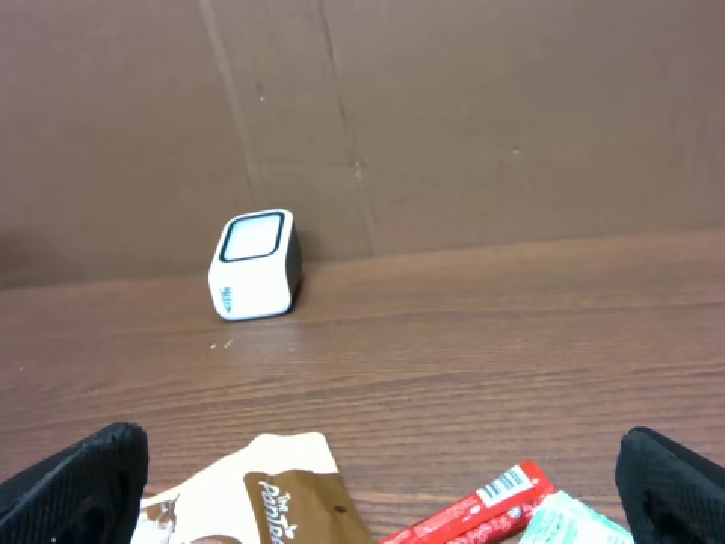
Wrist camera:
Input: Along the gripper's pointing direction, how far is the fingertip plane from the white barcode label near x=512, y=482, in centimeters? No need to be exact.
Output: Around 14 cm forward.
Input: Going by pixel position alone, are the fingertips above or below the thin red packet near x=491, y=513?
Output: In the photo, the fingertips are above the thin red packet near x=491, y=513.
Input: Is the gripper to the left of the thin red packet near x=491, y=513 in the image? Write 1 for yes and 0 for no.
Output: 1
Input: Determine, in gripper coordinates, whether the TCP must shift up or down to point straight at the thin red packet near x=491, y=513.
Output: Move the gripper down.
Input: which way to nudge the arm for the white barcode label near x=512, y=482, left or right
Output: The answer is right.
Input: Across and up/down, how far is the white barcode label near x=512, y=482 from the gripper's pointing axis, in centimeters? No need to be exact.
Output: Go 7 cm right and 16 cm down.
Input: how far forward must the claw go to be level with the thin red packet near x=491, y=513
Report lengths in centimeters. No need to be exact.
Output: 12 cm more.
